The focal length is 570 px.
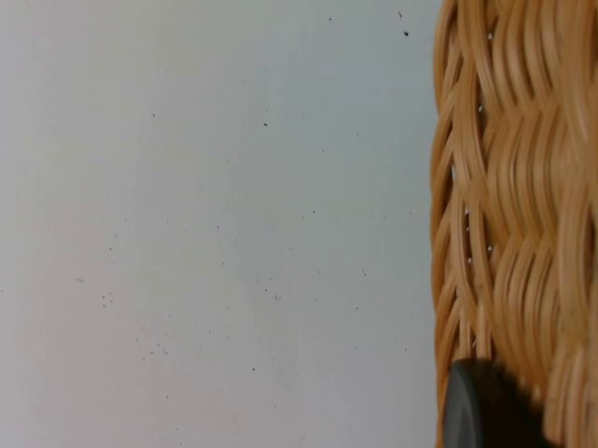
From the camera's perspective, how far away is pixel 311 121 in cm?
27.5

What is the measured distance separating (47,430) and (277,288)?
11.0 cm

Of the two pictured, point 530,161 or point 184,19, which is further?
point 184,19

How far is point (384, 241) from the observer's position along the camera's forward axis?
28.3 cm

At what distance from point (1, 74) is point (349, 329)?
0.186 metres

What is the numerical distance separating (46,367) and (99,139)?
9.6cm

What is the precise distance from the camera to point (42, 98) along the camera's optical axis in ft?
0.779

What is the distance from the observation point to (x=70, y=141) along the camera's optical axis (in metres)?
0.240

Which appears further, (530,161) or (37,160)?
(37,160)

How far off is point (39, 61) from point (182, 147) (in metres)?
0.066

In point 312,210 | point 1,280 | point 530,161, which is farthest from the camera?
point 312,210

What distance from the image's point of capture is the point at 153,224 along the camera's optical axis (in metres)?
0.249

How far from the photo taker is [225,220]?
25.9cm

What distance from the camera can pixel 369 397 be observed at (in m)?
0.274

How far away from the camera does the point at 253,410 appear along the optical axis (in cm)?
25.7

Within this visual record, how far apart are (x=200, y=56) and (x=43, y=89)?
68mm

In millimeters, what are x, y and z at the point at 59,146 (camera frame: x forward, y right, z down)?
(238, -100, -37)

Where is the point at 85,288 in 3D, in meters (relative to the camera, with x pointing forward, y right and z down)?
(0.237, -0.089, 0.022)

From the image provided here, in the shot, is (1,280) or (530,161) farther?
(1,280)

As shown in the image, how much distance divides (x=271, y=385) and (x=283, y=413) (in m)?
0.014

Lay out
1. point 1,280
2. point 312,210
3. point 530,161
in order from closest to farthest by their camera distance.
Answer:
1. point 530,161
2. point 1,280
3. point 312,210

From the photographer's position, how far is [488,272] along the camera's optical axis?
109mm

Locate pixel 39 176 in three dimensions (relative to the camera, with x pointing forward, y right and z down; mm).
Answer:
(235, -107, -23)
